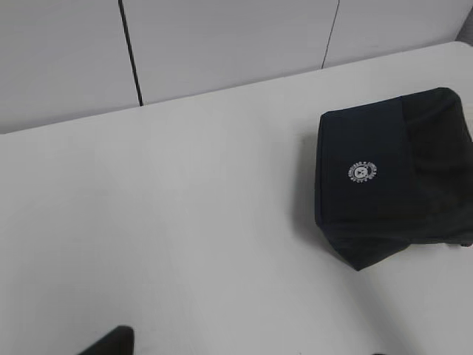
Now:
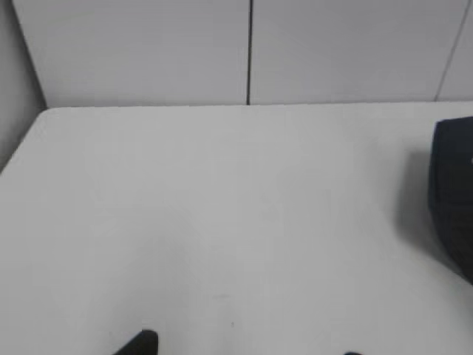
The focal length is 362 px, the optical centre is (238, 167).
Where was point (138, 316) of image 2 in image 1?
out of view
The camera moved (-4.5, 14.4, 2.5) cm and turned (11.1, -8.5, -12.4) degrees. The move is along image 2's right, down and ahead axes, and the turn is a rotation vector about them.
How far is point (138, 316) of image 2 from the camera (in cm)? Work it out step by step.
Same point in image 1: out of view, so can't triangulate
Depth by eye ≈ 35.4 cm
